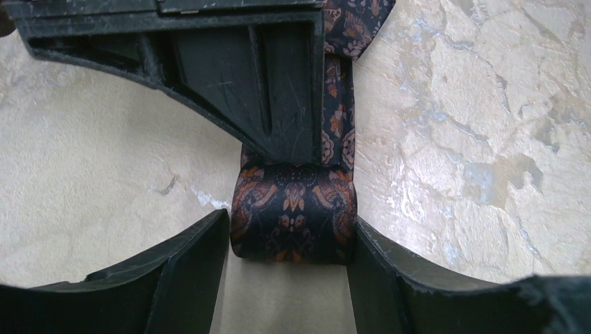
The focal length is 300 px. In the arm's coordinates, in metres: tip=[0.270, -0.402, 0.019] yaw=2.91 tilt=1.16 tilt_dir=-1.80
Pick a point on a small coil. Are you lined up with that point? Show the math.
Small coil: at (293, 216)
Going straight down, the gripper lands at: (284, 217)
Gap right in the image ≈ 0.004 m
Gap up in the image ≈ -0.003 m
Image right, in the arm's axes = (cos(yaw), sin(yaw)) = (cos(2.91), sin(2.91)) = (-0.973, 0.230)
Image up, in the arm's axes = (-sin(yaw), cos(yaw)) = (-0.230, -0.973)
Move = gap right × image right + gap up × image up = 0.004 × (-0.973, 0.230) + (-0.003) × (-0.230, -0.973) = (-0.003, 0.004) m
New position = tip + move = (0.270, -0.402) + (-0.003, 0.004) = (0.267, -0.398) m
Length of the move = √((-0.003)² + 0.004²) = 0.005 m
Lined up (within 0.02 m)? 0.005 < 0.02, so yes
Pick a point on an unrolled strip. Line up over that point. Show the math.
Unrolled strip: at (338, 104)
Going straight down, the gripper lands at: (284, 217)
Gap right in the image ≈ 0.028 m
Gap up in the image ≈ 0.062 m
Image right, in the arm's axes = (cos(yaw), sin(yaw)) = (cos(2.91), sin(2.91)) = (-0.973, 0.230)
Image up, in the arm's axes = (-sin(yaw), cos(yaw)) = (-0.230, -0.973)
Move = gap right × image right + gap up × image up = 0.028 × (-0.973, 0.230) + 0.062 × (-0.230, -0.973) = (-0.042, -0.054) m
New position = tip + move = (0.270, -0.402) + (-0.042, -0.054) = (0.228, -0.456) m
Length of the move = √((-0.042)² + (-0.054)²) = 0.068 m
Lined up before the move (within 0.02 m)? 0.068 ≥ 0.02, so no
